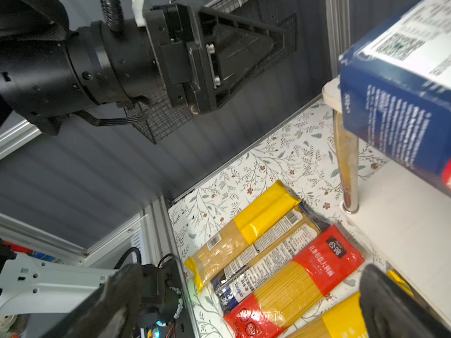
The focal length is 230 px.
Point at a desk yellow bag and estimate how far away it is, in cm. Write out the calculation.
Position in the image: (252, 223)
Opposite edges: (194, 274), (288, 190)
Size in pixels = sqrt((288 - 194)^2 + (274 - 190)^2) = 126 px
Real size: about 28.7 cm
Distance = focal length * real size / size in pixels = 230 * 28.7 / 126 = 52.4 cm
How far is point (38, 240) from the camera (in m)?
0.62
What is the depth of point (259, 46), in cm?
17.3
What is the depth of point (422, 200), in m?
0.42
